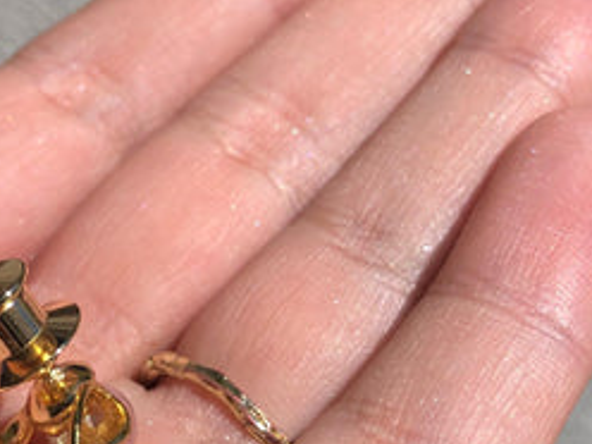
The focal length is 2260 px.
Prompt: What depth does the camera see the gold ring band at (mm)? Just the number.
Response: 186

